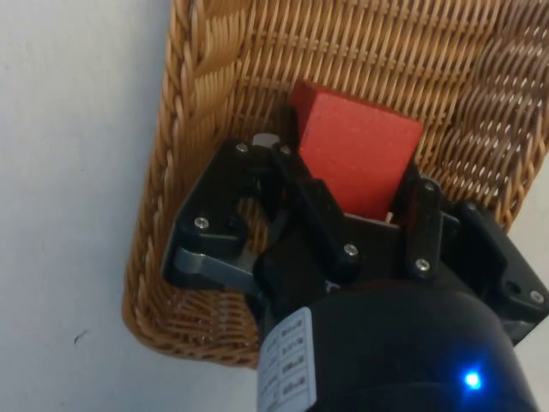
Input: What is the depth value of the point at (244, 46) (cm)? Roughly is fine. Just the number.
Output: 27
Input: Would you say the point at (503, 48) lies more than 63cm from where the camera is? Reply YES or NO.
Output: NO
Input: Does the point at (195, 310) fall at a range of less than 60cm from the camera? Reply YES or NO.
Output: YES
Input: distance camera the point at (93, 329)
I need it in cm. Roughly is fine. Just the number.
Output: 37
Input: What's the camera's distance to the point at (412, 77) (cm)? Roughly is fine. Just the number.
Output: 29
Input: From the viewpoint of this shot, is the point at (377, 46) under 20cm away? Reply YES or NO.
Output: NO
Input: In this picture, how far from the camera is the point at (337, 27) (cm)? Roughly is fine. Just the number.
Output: 27
